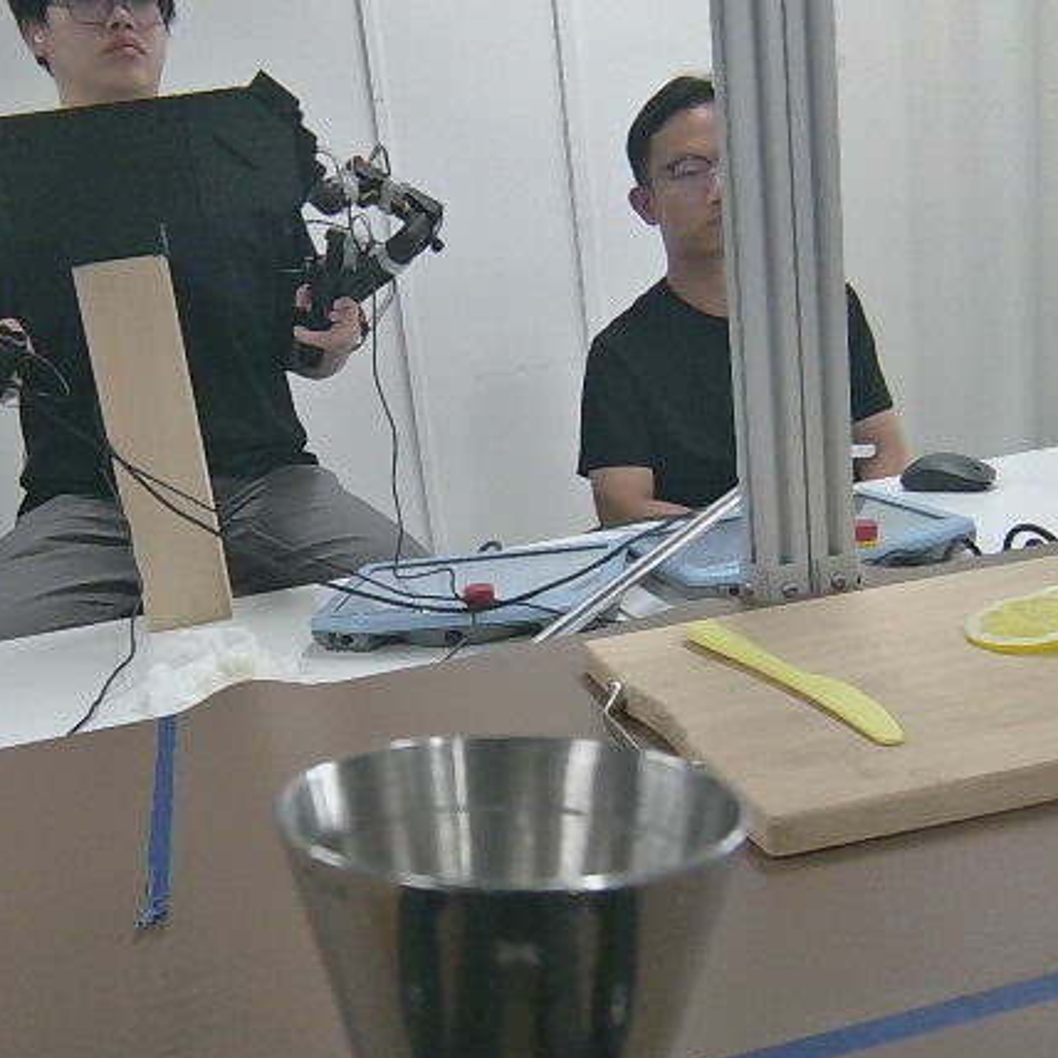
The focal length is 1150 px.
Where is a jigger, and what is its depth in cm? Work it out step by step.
Location: (510, 952)
Edges: (322, 961), (700, 961)
Span in pixels = 700 - 322 = 378 px
Actual span ~ 5.0 cm
Depth = focal length * actual span / span in pixels = 1150 * 5.0 / 378 = 15.2 cm
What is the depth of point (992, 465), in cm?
147.0
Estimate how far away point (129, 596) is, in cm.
150.2
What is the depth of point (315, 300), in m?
1.37
